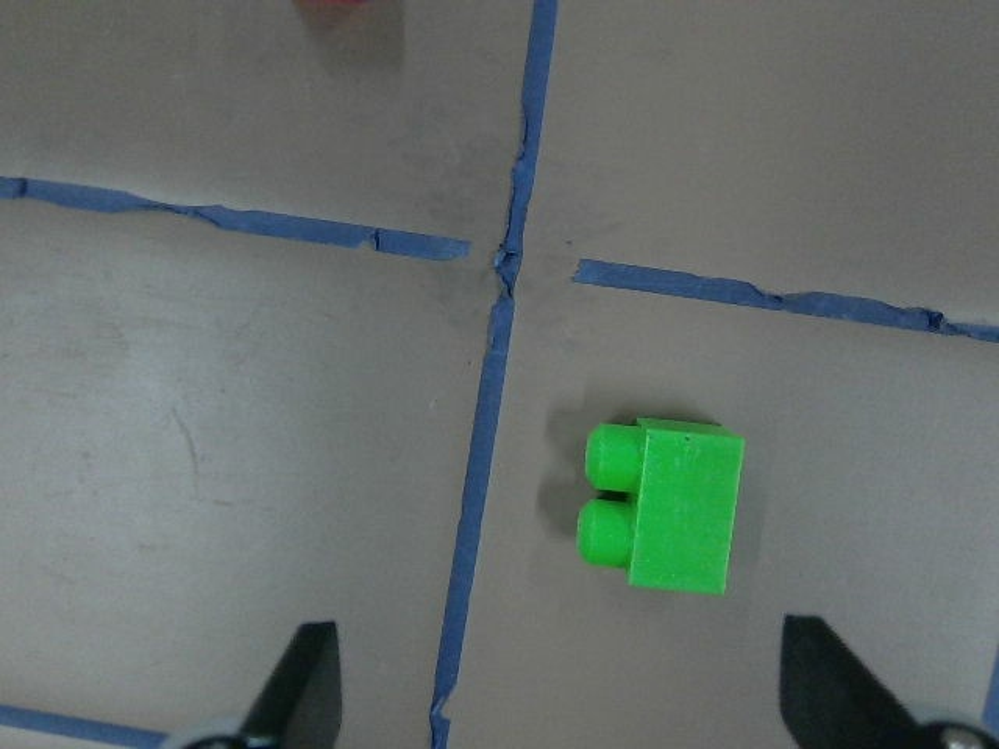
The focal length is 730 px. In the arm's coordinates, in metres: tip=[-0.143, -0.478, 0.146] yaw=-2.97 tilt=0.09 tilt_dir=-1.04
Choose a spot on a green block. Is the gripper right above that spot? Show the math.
Green block: pixel (667, 531)
Going straight down, the gripper lands at: (542, 495)
Offset right in the picture ≈ 0.047 m
Offset up in the picture ≈ -0.007 m
Picture right, in the arm's axes = (cos(yaw), sin(yaw)) = (cos(-2.97), sin(-2.97)) = (-0.985, -0.171)
Picture up, in the arm's axes = (-sin(yaw), cos(yaw)) = (0.171, -0.985)
Move = offset right × picture right + offset up × picture up = 0.047 × (-0.985, -0.171) + (-0.007) × (0.171, -0.985) = (-0.047, -0.001) m
Target = tip + move = (-0.143, -0.478) + (-0.047, -0.001) = (-0.190, -0.479) m
Length of the move = √((-0.047)² + (-0.001)²) = 0.047 m
Lined up (within 0.02 m)? 0.047 ≥ 0.02, so no
